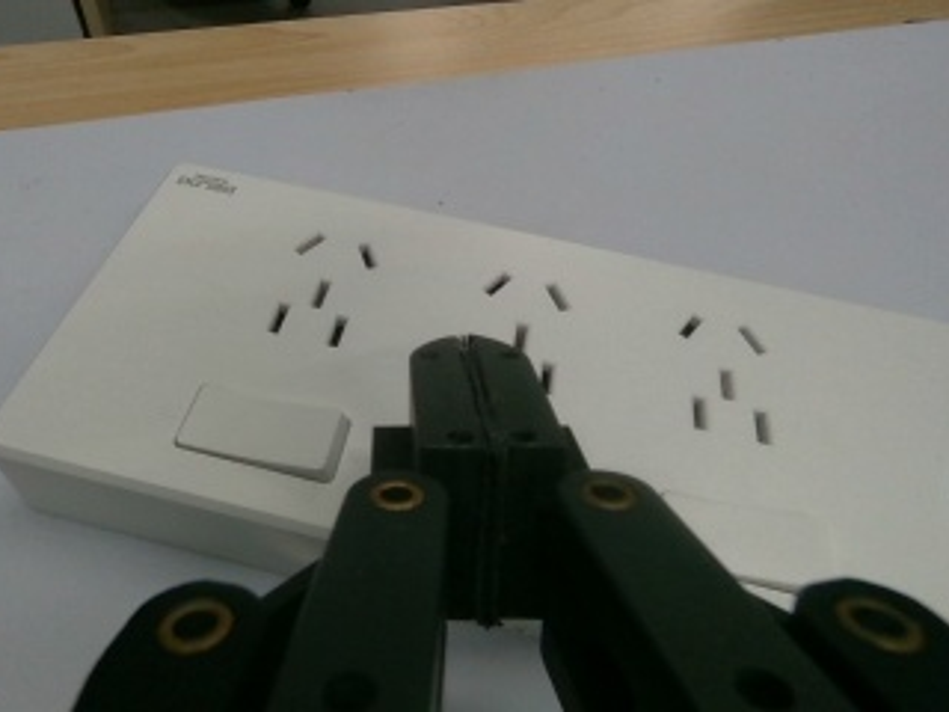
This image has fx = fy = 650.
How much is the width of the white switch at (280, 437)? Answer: The white switch at (280, 437) measures 1.2 centimeters across.
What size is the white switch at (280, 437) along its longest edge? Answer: Physically, the white switch at (280, 437) is about 2.9 centimeters in length.
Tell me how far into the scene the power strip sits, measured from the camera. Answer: The distance from the camera to the power strip is 13.2 centimeters.
